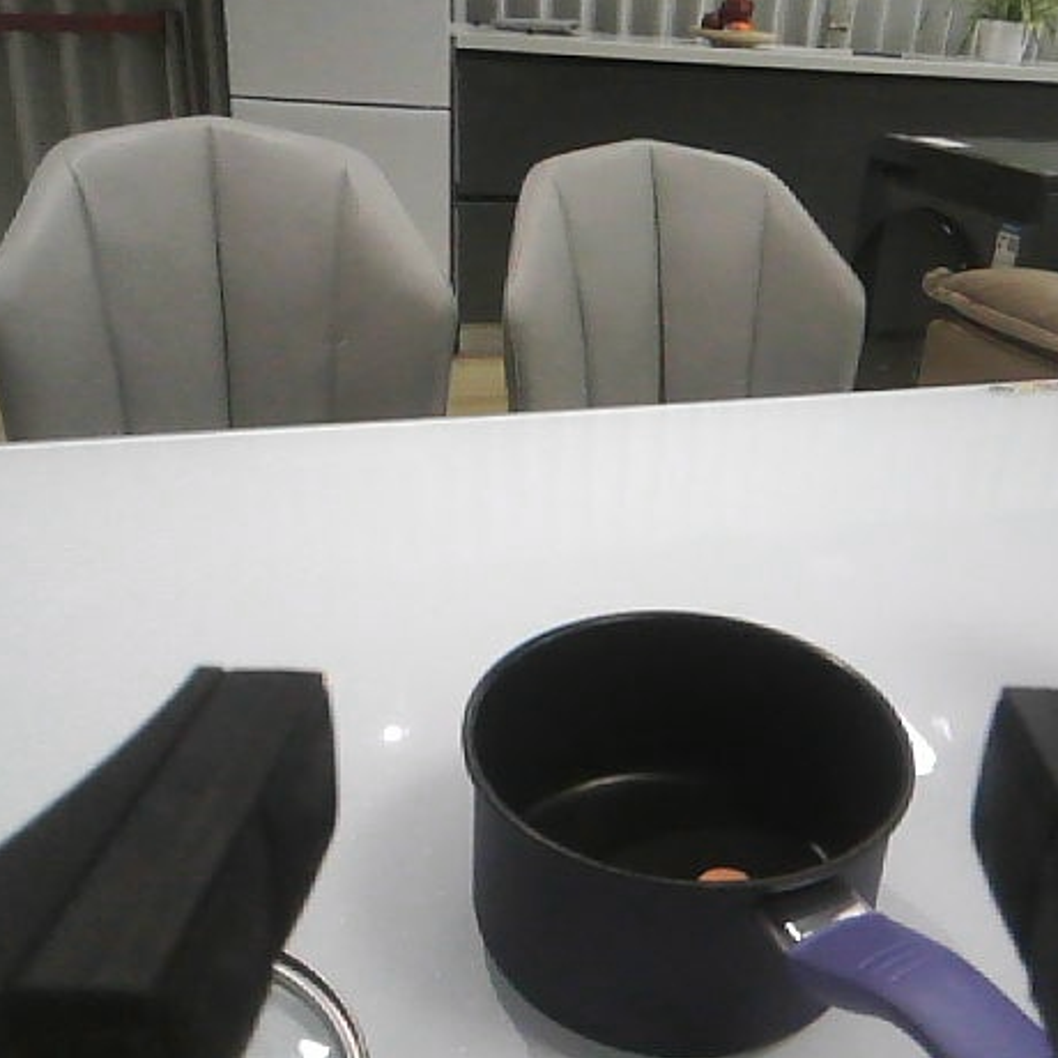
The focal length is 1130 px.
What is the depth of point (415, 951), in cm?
42.8
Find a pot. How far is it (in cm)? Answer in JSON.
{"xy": [691, 780], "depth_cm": 52.2}
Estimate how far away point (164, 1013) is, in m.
0.069
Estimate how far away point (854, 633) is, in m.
0.674
